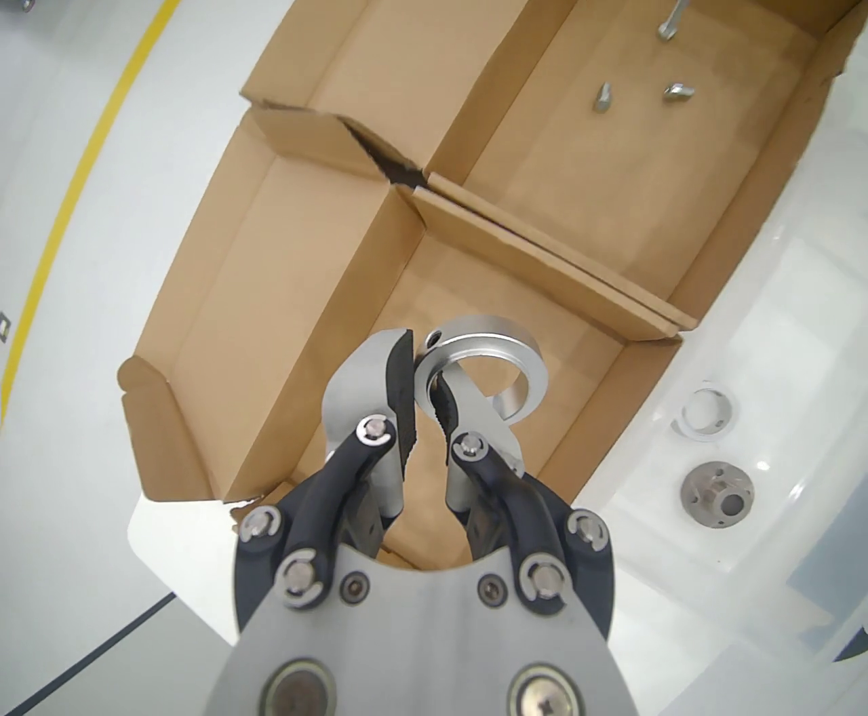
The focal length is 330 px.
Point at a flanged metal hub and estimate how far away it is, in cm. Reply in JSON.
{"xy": [716, 492], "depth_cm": 24.0}
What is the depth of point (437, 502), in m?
0.305
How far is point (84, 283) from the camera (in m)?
1.269
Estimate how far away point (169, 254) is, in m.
1.189
